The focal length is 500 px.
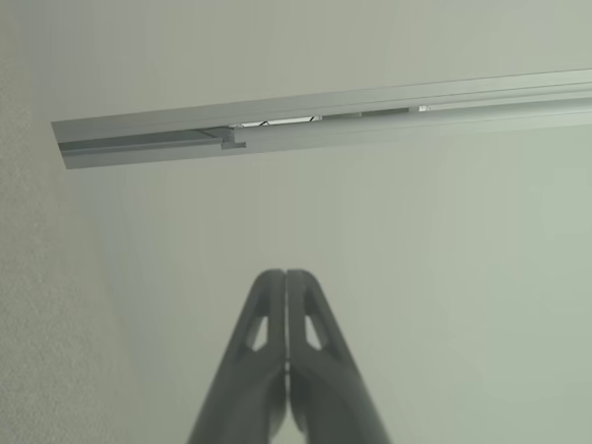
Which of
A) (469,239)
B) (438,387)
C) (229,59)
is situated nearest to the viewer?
(229,59)

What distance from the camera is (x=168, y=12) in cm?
60.5

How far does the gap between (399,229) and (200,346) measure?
0.38m

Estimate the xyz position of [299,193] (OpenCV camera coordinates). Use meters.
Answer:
(0.005, -0.043, 0.732)

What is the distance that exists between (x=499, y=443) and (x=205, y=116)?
0.85 metres

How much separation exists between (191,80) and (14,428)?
48.5cm

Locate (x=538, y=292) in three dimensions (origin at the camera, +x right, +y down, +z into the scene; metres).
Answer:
(0.406, 0.117, 0.833)

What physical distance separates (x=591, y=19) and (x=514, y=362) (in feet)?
1.88

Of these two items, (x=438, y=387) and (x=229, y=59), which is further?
(x=438, y=387)

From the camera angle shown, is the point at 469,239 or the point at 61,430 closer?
the point at 61,430

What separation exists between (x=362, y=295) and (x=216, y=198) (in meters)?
0.28

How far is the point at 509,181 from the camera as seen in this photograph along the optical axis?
2.449 feet

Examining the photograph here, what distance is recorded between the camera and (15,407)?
0.840 ft

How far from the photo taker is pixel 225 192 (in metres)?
0.72

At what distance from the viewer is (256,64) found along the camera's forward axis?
64.3 centimetres

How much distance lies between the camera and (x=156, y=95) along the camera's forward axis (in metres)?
0.65

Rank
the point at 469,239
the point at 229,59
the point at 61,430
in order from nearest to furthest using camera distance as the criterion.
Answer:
the point at 61,430
the point at 229,59
the point at 469,239

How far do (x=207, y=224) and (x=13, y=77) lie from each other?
17.04 inches

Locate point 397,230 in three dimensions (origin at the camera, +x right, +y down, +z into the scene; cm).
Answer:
(15.5, 1.1, 76.9)

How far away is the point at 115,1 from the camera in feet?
1.95

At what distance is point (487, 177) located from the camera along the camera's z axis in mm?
741

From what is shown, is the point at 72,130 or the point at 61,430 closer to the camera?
the point at 61,430

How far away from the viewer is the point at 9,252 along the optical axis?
0.28 m
